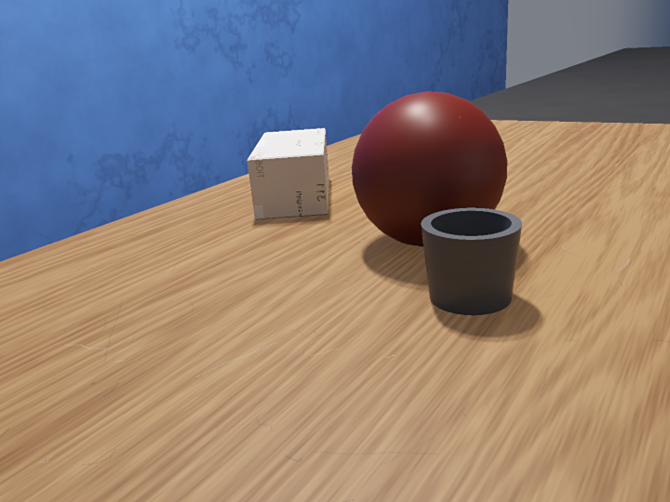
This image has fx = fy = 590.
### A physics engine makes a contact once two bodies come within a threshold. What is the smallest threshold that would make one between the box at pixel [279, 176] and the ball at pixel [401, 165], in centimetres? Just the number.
4

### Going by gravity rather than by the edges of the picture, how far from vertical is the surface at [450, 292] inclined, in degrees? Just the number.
5

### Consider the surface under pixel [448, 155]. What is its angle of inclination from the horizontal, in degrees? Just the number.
65

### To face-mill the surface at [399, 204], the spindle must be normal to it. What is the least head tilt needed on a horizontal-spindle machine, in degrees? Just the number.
13

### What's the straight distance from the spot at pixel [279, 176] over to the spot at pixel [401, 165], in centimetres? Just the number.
11

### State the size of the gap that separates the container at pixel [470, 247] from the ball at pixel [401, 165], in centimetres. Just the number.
1

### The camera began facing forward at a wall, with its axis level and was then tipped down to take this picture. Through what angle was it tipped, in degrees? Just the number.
21

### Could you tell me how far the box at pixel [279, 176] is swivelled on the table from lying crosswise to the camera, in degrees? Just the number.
90

